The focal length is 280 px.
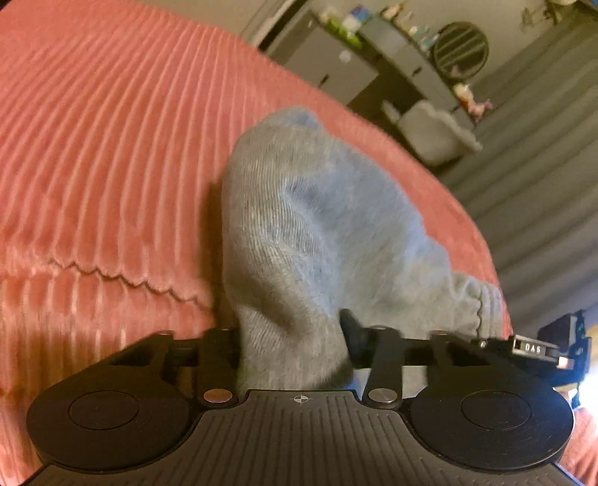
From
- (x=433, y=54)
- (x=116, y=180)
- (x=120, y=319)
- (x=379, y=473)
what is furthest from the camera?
(x=433, y=54)

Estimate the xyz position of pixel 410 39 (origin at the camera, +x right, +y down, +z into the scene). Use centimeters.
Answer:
(53.2, -103.3, 102.1)

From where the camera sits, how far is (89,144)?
0.130 metres

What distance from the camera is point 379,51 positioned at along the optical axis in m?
1.100

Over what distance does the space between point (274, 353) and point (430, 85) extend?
1.591 m

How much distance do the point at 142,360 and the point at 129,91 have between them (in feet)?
0.681

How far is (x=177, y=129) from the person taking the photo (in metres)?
0.186

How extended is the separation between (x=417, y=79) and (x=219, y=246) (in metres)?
1.493

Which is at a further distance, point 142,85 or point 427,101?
point 427,101

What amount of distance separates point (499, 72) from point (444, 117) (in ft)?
2.800

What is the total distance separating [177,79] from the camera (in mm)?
214

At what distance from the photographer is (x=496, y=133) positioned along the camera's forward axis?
4.112 ft

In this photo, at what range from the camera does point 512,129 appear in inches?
45.87

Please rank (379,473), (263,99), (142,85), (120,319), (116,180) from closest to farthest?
1. (379,473)
2. (120,319)
3. (116,180)
4. (142,85)
5. (263,99)

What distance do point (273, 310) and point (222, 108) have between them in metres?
0.217

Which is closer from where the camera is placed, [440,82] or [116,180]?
[116,180]

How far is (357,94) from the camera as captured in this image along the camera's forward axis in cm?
125.6

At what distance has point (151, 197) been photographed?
14.9cm

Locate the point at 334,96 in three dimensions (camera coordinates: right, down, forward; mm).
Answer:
(158, -767, 1264)

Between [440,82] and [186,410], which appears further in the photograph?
[440,82]

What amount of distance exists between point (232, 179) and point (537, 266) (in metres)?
1.416

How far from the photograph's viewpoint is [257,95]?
0.961ft

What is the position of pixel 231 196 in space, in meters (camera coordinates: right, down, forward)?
(-0.033, -0.024, 0.124)
